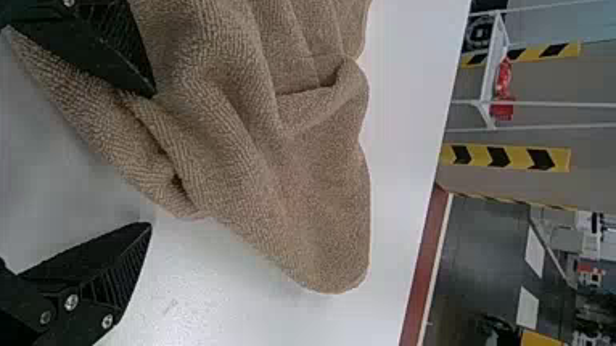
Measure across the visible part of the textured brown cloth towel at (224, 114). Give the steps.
Actual span ≈ 19.1 cm
Edges: (50, 99), (359, 126)
Span in the image = √((359 - 50)² + (126 - 99)²) = 310 px
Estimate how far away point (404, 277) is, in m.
0.419
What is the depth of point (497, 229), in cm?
404.3
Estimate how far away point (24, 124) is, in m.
0.147
